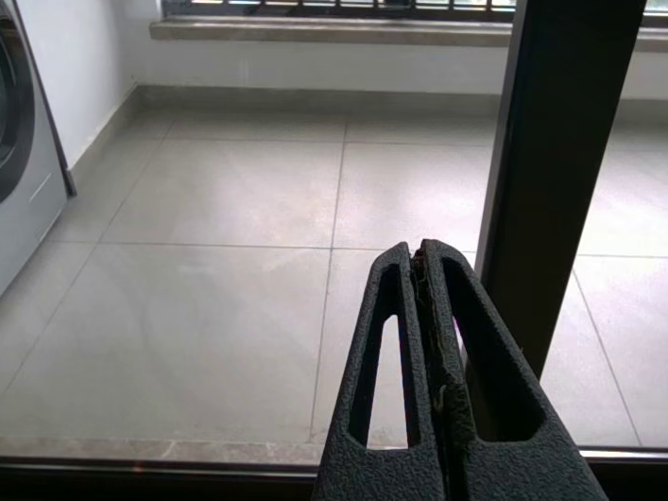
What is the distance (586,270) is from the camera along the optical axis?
4.765ft

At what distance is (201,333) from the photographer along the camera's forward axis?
129.1 cm

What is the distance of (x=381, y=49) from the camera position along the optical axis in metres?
1.987

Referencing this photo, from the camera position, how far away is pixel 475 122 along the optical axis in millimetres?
1994

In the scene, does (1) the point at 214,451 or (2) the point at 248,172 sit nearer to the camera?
(1) the point at 214,451

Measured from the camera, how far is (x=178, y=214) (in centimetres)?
161.5

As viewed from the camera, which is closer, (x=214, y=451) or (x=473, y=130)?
(x=214, y=451)

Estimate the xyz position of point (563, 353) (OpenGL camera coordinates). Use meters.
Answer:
(0.488, -0.216, -1.265)

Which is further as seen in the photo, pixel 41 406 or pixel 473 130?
pixel 473 130

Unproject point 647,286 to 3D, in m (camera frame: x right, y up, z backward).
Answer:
(0.747, -0.085, -1.412)

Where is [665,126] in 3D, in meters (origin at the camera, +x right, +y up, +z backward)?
(1.093, 0.411, -1.970)

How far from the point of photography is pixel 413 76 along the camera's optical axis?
2.038 metres

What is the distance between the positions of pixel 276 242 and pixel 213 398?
1.584ft

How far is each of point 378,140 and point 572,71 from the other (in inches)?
54.37

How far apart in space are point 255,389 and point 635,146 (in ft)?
4.672

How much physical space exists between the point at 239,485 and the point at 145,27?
155.4cm

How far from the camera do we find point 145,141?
1.890m

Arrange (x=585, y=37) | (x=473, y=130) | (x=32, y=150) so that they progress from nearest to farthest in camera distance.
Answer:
(x=585, y=37)
(x=32, y=150)
(x=473, y=130)

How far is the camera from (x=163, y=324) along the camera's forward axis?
51.37 inches

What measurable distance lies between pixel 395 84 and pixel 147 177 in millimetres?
859

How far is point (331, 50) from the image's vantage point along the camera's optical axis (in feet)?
6.553

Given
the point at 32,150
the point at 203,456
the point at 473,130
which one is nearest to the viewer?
the point at 203,456

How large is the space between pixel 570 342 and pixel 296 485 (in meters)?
0.691
